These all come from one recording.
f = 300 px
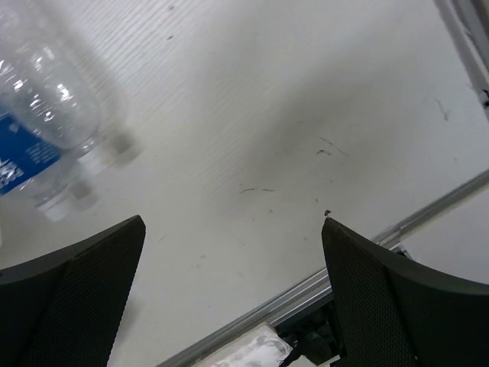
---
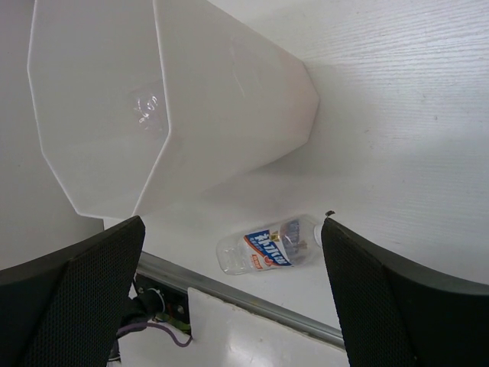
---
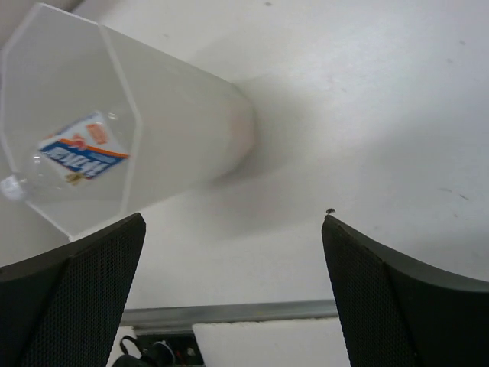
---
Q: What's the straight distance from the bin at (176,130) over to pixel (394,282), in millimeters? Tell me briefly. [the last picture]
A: Straight-line distance, the bin at (176,130) to pixel (394,282): 252 millimeters.
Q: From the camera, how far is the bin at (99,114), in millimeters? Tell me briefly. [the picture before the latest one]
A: From the lens, the bin at (99,114) is about 321 millimeters away.
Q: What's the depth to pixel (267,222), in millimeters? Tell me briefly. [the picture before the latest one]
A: Seen from the camera, pixel (267,222) lies at a depth of 504 millimeters.
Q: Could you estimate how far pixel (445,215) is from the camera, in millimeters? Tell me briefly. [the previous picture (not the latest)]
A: The z-distance from the camera to pixel (445,215) is 345 millimeters.
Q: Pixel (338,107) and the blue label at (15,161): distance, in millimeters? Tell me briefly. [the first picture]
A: The blue label at (15,161) lies at a distance from pixel (338,107) of about 283 millimeters.
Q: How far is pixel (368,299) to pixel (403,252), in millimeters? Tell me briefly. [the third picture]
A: Pixel (368,299) and pixel (403,252) sit about 385 millimeters from each other.
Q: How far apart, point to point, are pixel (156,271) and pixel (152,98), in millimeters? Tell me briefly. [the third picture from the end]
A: The estimated distance from pixel (152,98) to pixel (156,271) is 206 millimeters.
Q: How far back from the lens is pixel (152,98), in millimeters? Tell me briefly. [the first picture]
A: Pixel (152,98) has a depth from the camera of 274 millimeters.
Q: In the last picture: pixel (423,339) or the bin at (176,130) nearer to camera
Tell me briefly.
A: Of pixel (423,339) and the bin at (176,130), the lower depth value goes to pixel (423,339).
